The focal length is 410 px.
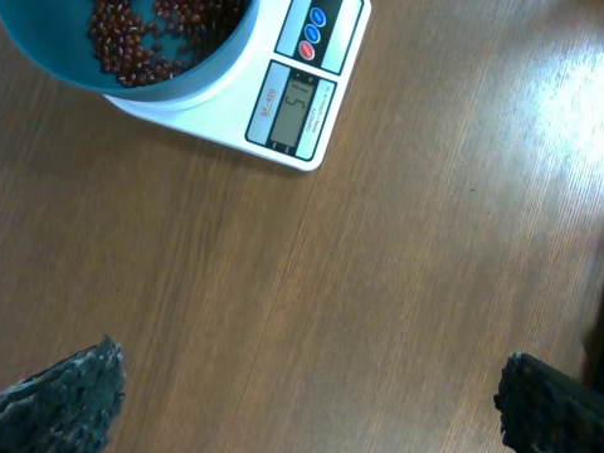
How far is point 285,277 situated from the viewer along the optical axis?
0.331 meters

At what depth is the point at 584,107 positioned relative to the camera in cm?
32.9

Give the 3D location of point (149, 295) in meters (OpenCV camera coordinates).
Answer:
(-0.124, 0.056, 0.336)

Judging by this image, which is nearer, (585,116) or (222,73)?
(222,73)

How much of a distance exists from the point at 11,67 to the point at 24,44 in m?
0.143

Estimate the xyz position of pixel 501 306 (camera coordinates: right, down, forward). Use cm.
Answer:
(16.0, 6.4, 32.0)

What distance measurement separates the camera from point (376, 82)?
0.339 m

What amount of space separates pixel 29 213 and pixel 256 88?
21.6 cm

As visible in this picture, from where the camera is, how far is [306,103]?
323 mm

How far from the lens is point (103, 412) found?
0.089 meters

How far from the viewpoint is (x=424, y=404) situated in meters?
0.317

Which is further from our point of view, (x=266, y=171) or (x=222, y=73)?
(x=266, y=171)

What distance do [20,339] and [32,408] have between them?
0.335 metres

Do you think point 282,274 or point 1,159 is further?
point 1,159

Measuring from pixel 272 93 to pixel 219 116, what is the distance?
0.147 ft

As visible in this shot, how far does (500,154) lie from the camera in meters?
0.329

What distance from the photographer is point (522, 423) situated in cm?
8.8

